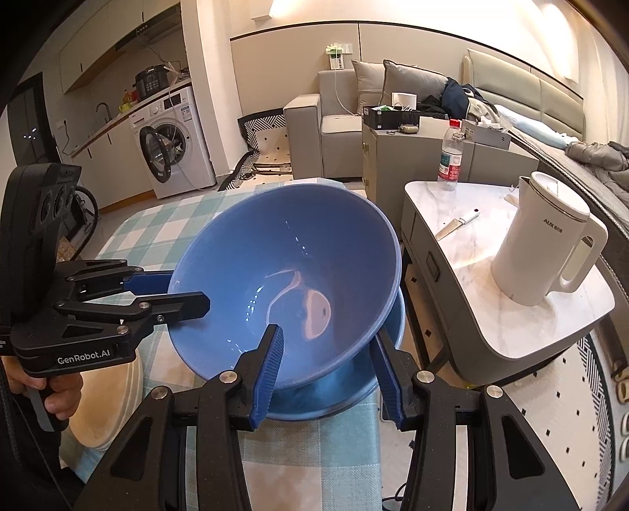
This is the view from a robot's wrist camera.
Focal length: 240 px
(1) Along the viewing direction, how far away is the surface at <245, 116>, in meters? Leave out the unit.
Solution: 1.864
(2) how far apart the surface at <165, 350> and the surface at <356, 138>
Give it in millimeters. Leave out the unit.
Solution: 1428
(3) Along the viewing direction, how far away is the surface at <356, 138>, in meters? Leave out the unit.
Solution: 1.285
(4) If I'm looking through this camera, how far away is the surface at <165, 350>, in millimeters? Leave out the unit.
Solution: 274
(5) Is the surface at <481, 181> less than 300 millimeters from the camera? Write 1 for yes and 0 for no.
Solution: 0
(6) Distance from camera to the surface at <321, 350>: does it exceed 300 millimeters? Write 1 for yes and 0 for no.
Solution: 0
